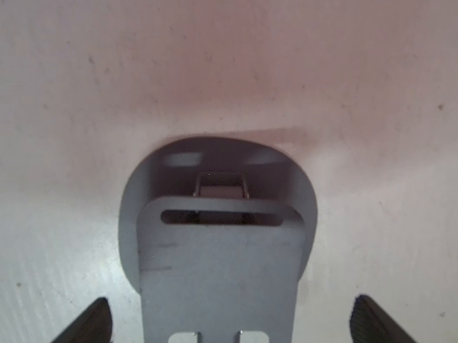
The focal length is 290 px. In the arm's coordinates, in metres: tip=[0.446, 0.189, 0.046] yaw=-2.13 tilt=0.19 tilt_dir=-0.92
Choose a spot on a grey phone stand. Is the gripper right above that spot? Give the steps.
Grey phone stand: at (220, 266)
Where the gripper would land: (234, 281)
Error right in the image ~ -0.005 m
Error up in the image ~ 0.006 m
Image right, in the arm's axes = (cos(yaw), sin(yaw)) = (cos(-2.13), sin(-2.13)) = (-0.531, -0.848)
Image up, in the arm's axes = (-sin(yaw), cos(yaw)) = (0.848, -0.531)
Move = error right * image right + error up * image up = -0.005 * (-0.531, -0.848) + 0.006 * (0.848, -0.531) = (0.008, 0.001) m
Target = tip + move = (0.446, 0.189) + (0.008, 0.001) = (0.454, 0.190) m
Distance to move = sqrt(0.008**2 + 0.001**2) = 0.008 m
Lined up (within 0.02 m)? 0.008 < 0.02, so yes
